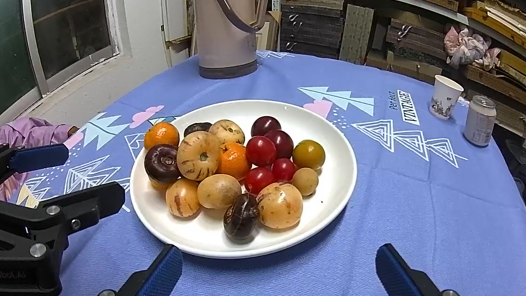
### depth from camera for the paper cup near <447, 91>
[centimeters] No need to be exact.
Looks like 37 cm.

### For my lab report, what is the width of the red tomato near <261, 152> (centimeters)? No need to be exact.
3 cm or so.

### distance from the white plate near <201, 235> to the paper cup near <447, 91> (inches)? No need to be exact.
Just about 20 in.

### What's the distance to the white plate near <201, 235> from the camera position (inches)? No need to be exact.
That's 8 in.

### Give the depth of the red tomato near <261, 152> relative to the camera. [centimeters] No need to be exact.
Close to 24 cm.

